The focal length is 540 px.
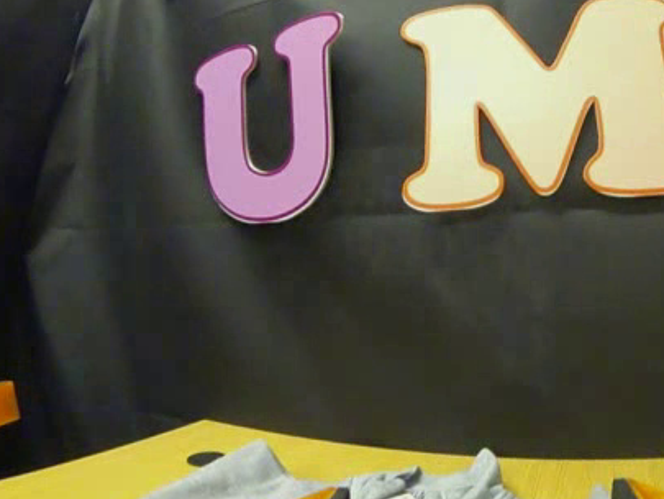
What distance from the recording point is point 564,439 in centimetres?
53.3

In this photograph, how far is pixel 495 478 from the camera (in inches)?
17.83

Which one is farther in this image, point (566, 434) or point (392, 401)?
point (392, 401)

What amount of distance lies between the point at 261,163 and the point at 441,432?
1.553 feet

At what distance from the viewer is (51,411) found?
0.969m

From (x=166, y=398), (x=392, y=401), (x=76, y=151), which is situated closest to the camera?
(x=392, y=401)

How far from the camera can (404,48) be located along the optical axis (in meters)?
0.633

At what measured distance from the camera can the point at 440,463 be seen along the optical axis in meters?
0.584

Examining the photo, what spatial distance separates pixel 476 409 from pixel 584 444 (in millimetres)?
140

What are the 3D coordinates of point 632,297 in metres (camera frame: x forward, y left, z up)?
(0.493, -0.317, -0.060)

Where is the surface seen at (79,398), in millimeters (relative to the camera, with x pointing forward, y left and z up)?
(964, 548, -331)

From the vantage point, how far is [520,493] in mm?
467

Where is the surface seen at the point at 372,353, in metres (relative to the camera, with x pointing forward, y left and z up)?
(0.655, -0.048, -0.149)

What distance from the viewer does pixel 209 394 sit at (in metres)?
0.807

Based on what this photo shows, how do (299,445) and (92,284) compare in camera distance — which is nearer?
(299,445)

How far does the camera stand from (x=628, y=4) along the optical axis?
0.492 meters

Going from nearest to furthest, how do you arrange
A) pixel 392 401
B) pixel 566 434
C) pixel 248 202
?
pixel 566 434, pixel 392 401, pixel 248 202

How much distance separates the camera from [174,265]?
0.826m

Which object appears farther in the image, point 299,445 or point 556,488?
point 299,445

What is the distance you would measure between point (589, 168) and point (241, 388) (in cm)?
59.5

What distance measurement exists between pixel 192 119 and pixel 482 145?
1.534 ft

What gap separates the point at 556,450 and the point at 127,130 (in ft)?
2.918

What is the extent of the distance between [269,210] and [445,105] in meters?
0.281
